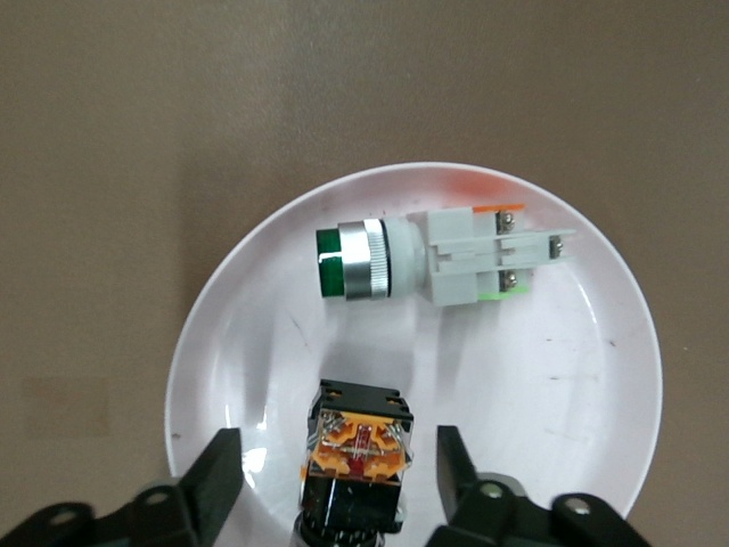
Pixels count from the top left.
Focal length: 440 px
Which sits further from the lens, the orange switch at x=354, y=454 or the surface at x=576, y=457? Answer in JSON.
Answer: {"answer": "surface at x=576, y=457"}
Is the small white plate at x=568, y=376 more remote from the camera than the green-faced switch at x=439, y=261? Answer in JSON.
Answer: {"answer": true}
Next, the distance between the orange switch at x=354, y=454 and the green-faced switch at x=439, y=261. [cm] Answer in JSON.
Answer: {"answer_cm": 7.1}
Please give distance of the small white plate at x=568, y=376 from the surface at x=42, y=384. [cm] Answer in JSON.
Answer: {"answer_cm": 20.5}
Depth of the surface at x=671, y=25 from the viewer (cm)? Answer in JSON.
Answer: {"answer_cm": 17.3}
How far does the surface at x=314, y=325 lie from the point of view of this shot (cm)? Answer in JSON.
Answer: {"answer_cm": 16.8}
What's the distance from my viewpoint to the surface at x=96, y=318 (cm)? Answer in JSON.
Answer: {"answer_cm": 16.1}
